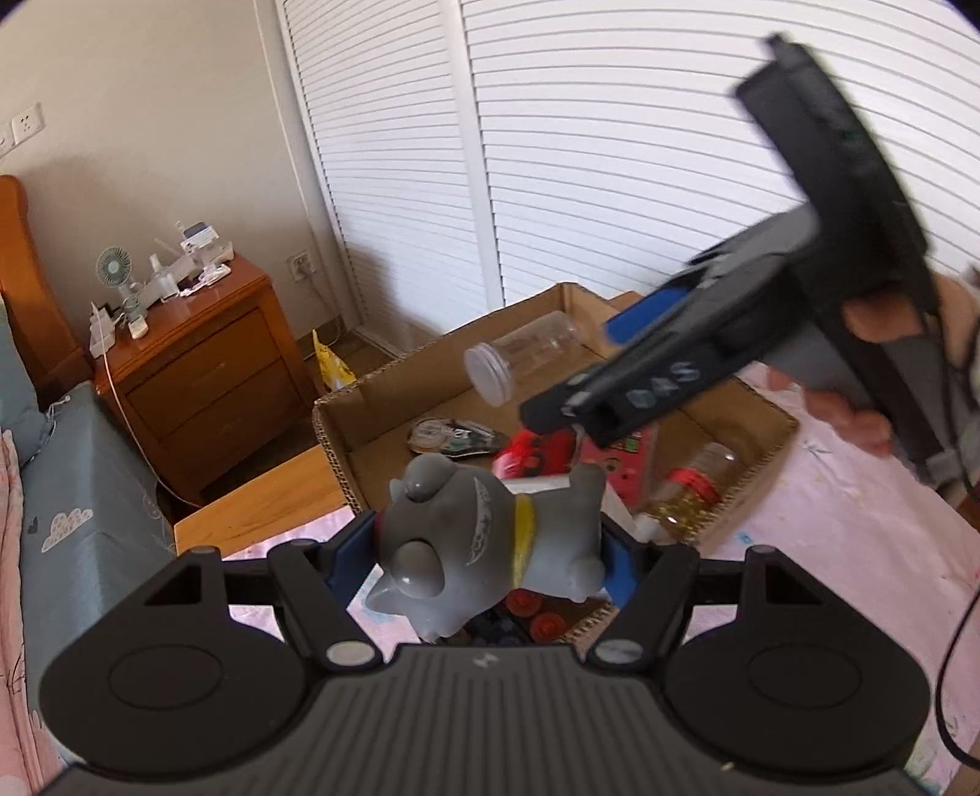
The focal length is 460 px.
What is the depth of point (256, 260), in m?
1.231
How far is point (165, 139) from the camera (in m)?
0.845
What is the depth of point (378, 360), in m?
1.444
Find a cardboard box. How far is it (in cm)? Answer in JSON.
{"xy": [362, 424], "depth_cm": 36.0}
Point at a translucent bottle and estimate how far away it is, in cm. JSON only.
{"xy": [498, 366], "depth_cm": 35.4}
